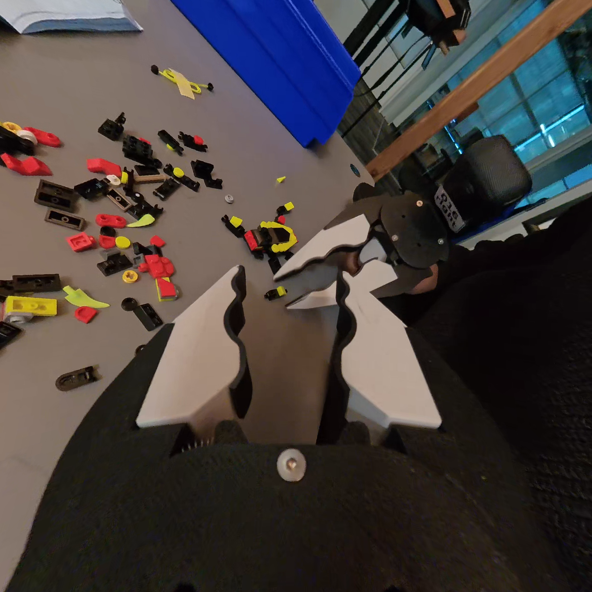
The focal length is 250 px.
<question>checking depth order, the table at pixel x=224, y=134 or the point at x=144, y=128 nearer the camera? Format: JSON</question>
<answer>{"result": "point at x=144, y=128"}</answer>
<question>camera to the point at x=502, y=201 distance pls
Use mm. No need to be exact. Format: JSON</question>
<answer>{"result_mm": 147}</answer>
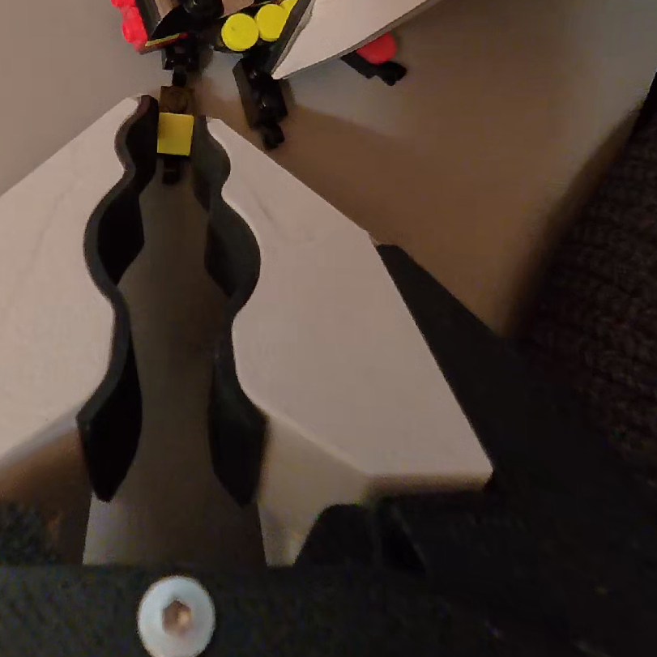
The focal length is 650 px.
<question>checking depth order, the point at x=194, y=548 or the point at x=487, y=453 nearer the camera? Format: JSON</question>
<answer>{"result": "point at x=487, y=453"}</answer>
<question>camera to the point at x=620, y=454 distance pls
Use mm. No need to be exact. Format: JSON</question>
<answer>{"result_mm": 152}</answer>
